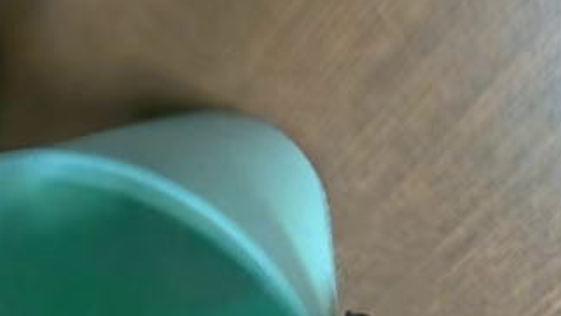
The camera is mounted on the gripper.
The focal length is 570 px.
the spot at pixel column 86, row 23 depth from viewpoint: 15.6 centimetres
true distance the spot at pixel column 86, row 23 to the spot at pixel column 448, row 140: 10.3 centimetres
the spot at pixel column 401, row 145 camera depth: 15.2 centimetres
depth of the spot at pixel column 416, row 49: 14.4 centimetres
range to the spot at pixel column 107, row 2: 15.4 centimetres
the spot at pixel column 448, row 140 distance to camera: 15.0 centimetres
